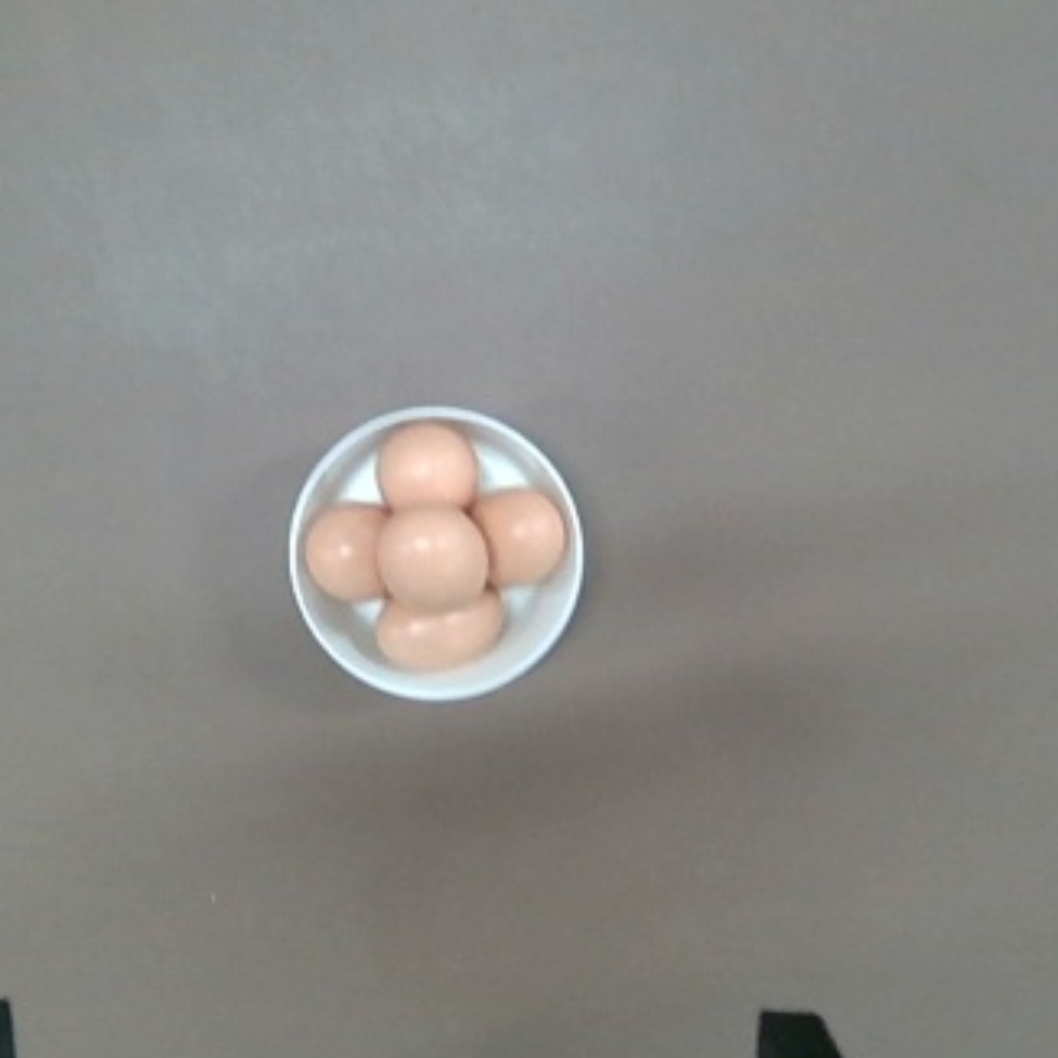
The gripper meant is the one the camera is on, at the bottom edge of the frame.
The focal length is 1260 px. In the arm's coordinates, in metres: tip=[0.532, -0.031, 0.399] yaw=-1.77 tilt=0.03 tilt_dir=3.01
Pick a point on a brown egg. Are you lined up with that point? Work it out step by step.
Brown egg: pixel (424, 639)
Where the gripper would land: (442, 599)
Offset right in the image ≈ -0.008 m
Offset up in the image ≈ -0.018 m
Image right, in the arm's axes = (cos(yaw), sin(yaw)) = (cos(-1.77), sin(-1.77)) = (-0.198, -0.980)
Image up, in the arm's axes = (-sin(yaw), cos(yaw)) = (0.980, -0.198)
Move = offset right × image right + offset up × image up = -0.008 × (-0.198, -0.980) + (-0.018) × (0.980, -0.198) = (-0.016, 0.011) m
Goal = tip + move = (0.532, -0.031) + (-0.016, 0.011) = (0.516, -0.020) m
Distance to move = √((-0.016)² + 0.011²) = 0.019 m
Lined up (within 0.02 m)? 0.019 < 0.02, so yes
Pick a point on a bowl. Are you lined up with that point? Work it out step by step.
Bowl: pixel (512, 460)
Where the gripper would land: (442, 599)
Offset right in the image ≈ 0.030 m
Offset up in the image ≈ 0.053 m
Image right, in the arm's axes = (cos(yaw), sin(yaw)) = (cos(-1.77), sin(-1.77)) = (-0.198, -0.980)
Image up, in the arm's axes = (-sin(yaw), cos(yaw)) = (0.980, -0.198)
Move = offset right × image right + offset up × image up = 0.030 × (-0.198, -0.980) + 0.053 × (0.980, -0.198) = (0.046, -0.040) m
Goal = tip + move = (0.532, -0.031) + (0.046, -0.040) = (0.578, -0.071) m
Distance to move = √(0.046² + (-0.040)²) = 0.061 m
Lined up (within 0.02 m)? 0.061 ≥ 0.02, so no
